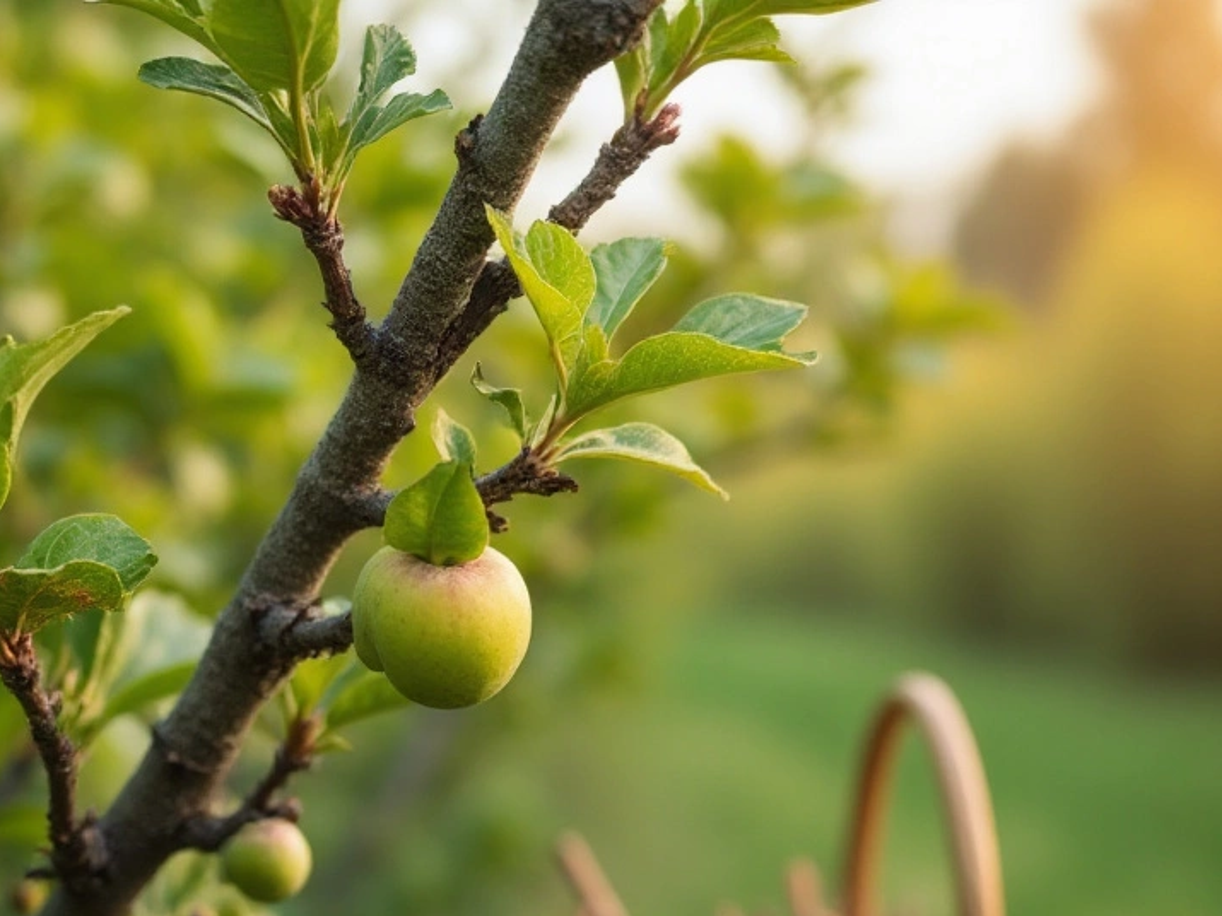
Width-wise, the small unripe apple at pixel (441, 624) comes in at 3.4 centimetres.
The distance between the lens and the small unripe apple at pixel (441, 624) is 43.4 centimetres.
